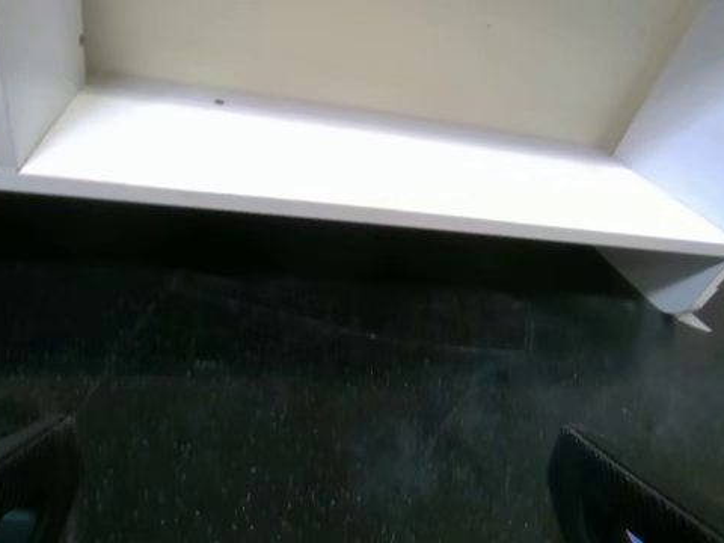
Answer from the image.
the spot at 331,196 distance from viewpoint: 32 centimetres
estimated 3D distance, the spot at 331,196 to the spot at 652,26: 40 centimetres
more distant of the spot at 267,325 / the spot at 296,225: the spot at 296,225
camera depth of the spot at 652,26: 51 centimetres
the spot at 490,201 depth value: 38 centimetres
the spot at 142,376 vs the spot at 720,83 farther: the spot at 720,83
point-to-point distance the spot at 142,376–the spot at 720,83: 53 centimetres
